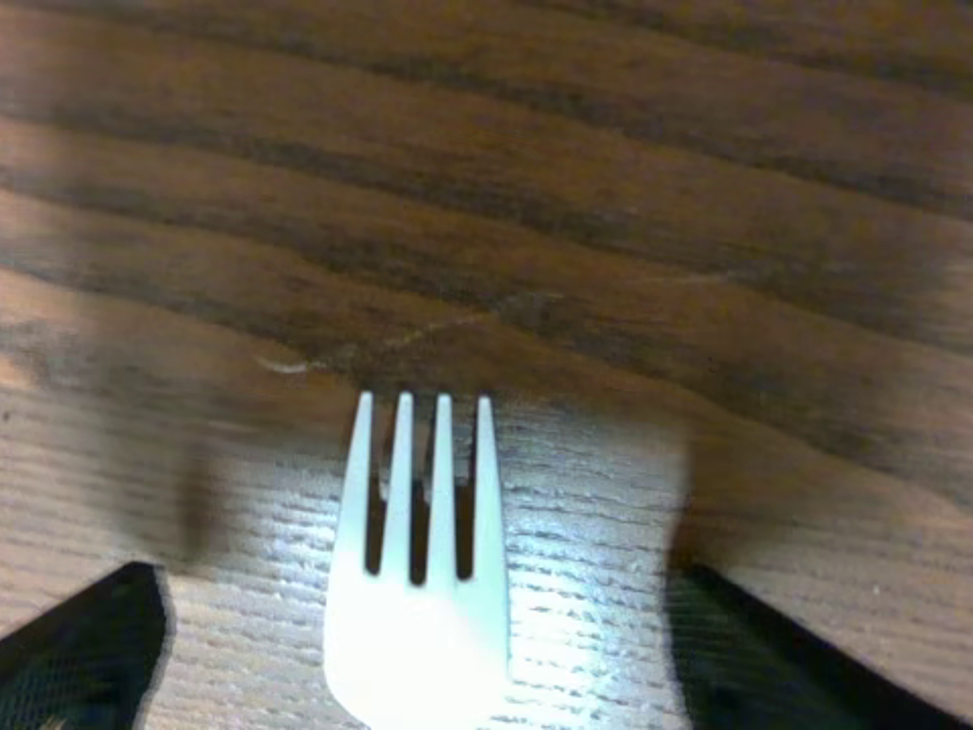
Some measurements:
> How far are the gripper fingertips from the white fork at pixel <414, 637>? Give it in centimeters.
Approximately 0.7 cm.
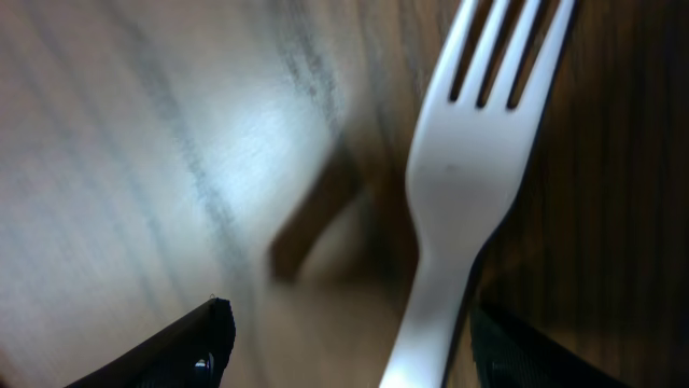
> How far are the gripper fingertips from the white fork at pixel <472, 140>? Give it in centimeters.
Approximately 5.7 cm.
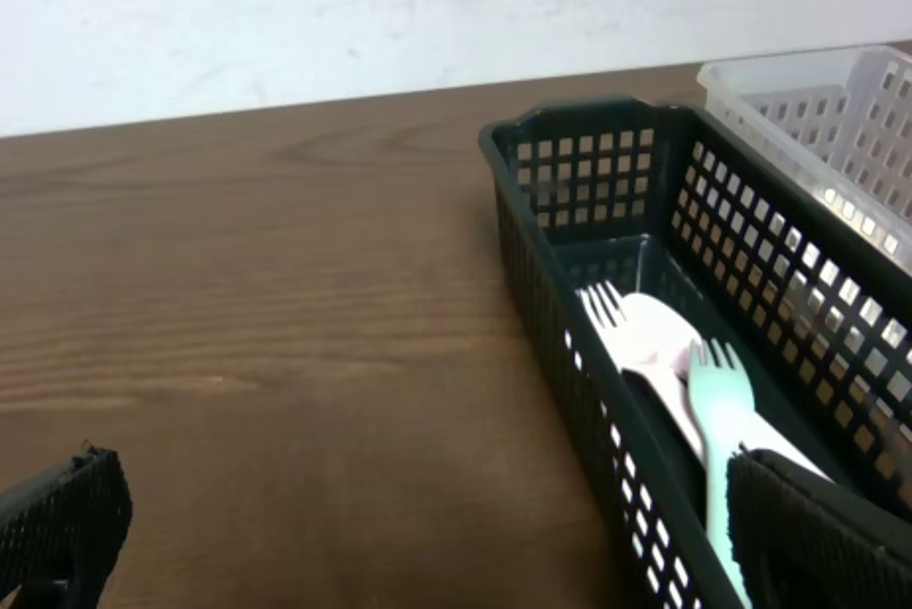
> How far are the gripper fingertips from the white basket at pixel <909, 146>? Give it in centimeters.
Approximately 41.3 cm.
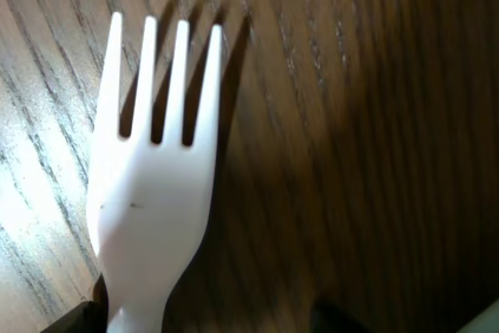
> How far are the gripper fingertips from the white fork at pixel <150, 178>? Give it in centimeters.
Approximately 4.0 cm.
